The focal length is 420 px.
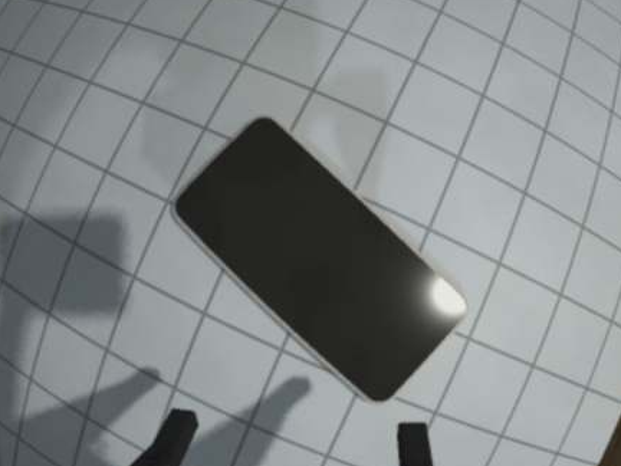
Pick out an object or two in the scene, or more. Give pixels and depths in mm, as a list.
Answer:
- phone (319,259): 193 mm

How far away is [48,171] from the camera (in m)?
0.210

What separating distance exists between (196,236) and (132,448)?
4.64 inches

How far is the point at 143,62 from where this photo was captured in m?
0.217

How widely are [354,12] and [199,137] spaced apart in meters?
0.111

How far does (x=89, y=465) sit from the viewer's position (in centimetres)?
19.0

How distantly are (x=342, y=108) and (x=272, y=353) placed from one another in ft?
0.416

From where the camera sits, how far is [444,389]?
0.193m

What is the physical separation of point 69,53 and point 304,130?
6.30 inches

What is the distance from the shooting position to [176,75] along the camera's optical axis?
0.705 ft

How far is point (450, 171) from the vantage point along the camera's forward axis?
206 mm

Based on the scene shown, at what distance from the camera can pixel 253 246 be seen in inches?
7.66

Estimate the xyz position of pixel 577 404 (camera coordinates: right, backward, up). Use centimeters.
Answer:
(14.8, -18.9, -9.6)

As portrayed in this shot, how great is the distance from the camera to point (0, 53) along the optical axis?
0.728 feet

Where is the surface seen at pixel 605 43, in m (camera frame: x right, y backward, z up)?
(0.195, -0.217, 0.134)
